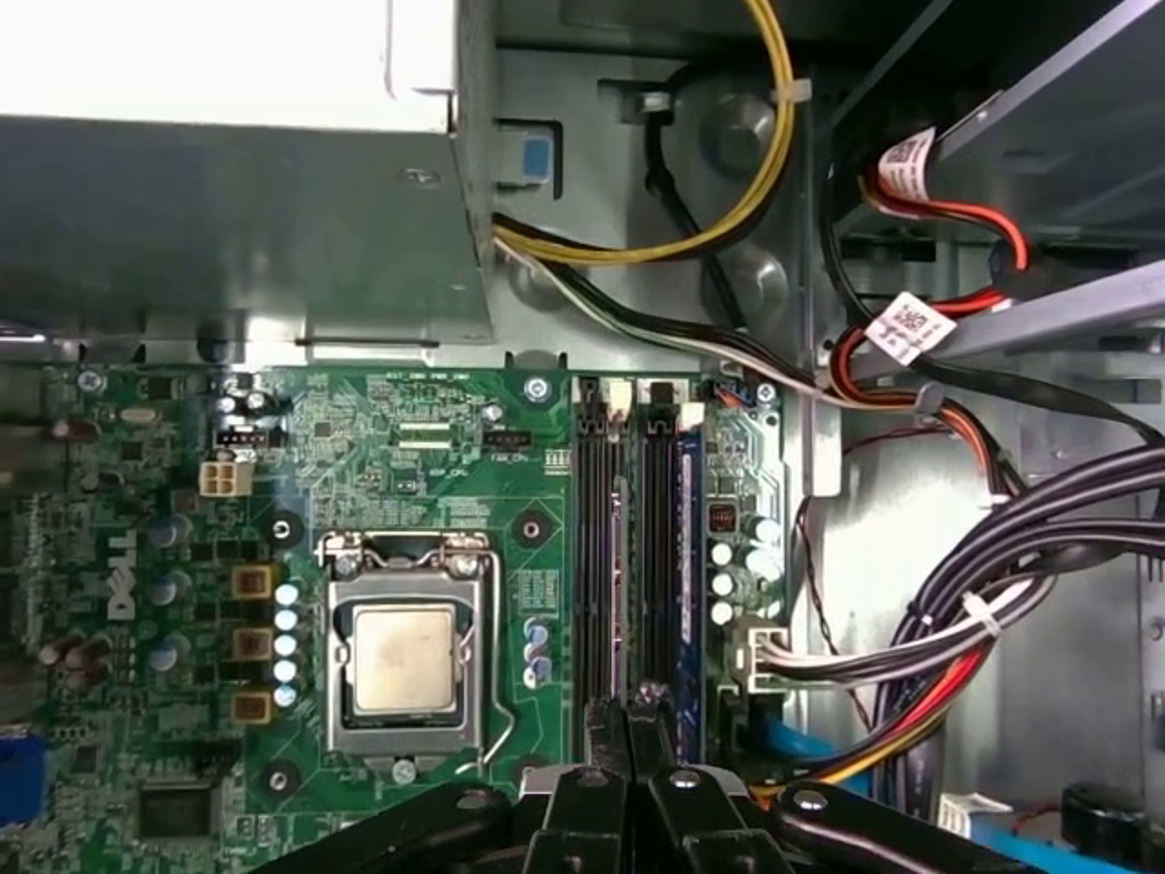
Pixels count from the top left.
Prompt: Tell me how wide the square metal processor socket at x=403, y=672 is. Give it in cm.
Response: 3.0 centimeters

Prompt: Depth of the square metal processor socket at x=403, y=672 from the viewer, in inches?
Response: 8.4 inches

